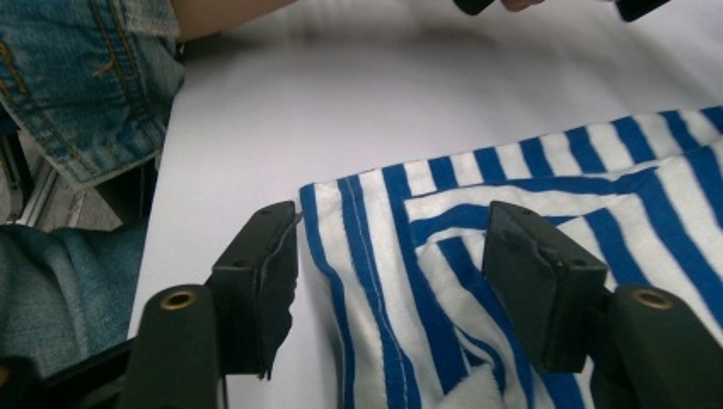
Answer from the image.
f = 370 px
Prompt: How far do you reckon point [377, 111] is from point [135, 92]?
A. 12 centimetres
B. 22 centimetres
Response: A

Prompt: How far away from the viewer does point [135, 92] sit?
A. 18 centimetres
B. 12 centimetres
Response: A

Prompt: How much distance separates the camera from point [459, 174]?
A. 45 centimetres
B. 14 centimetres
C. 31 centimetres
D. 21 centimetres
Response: B

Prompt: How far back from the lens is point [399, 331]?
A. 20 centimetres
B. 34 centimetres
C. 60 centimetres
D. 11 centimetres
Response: D

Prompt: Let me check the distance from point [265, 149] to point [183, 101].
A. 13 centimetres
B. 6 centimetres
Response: B

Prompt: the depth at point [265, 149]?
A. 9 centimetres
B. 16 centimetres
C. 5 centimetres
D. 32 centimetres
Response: B

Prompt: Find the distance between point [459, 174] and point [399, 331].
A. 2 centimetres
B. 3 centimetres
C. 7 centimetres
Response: C

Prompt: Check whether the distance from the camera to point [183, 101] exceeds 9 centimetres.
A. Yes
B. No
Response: A

